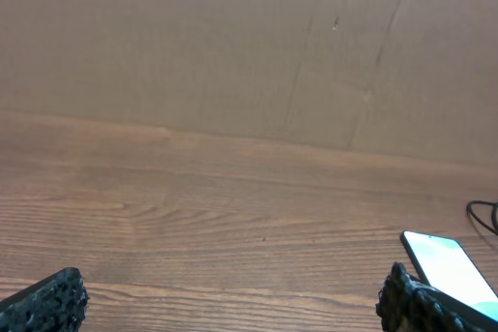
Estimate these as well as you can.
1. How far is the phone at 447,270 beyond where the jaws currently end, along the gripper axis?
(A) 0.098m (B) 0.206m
B
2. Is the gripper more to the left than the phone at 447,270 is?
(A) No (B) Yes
B
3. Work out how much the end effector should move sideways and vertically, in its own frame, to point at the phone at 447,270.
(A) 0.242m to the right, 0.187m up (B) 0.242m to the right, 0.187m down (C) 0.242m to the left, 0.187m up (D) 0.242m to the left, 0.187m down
B
